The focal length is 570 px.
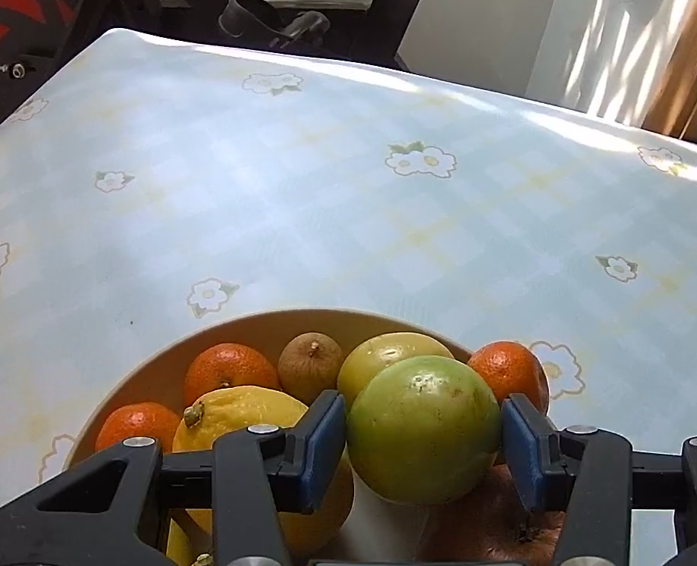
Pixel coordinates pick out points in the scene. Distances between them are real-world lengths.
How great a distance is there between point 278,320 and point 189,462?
133 millimetres

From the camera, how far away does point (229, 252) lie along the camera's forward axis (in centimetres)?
29.0

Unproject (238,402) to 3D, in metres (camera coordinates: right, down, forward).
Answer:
(-0.033, 0.035, 0.162)

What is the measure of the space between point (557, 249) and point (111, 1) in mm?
740

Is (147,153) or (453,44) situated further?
(453,44)

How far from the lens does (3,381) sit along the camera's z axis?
0.23m

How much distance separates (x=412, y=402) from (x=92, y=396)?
16.0 centimetres

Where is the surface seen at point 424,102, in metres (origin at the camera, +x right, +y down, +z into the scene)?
(0.054, -0.134, 0.403)

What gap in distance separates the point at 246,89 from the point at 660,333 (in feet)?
1.06

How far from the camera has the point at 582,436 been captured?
10.0 cm

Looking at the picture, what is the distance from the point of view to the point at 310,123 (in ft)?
1.22

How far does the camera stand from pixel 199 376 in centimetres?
20.4

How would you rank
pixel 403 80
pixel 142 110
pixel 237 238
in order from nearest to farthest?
pixel 237 238
pixel 142 110
pixel 403 80

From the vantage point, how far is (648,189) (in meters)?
0.36

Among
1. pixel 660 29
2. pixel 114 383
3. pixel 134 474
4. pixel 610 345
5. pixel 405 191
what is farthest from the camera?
pixel 660 29

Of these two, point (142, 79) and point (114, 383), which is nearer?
point (114, 383)

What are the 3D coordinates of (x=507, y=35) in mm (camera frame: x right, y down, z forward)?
(304, -495, 1014)

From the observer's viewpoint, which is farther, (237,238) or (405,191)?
(405,191)

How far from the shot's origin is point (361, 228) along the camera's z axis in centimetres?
30.9

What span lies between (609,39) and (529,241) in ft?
1.67

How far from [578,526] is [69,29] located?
3.020 ft

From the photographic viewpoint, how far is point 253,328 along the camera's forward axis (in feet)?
0.75

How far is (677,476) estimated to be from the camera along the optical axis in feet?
0.27
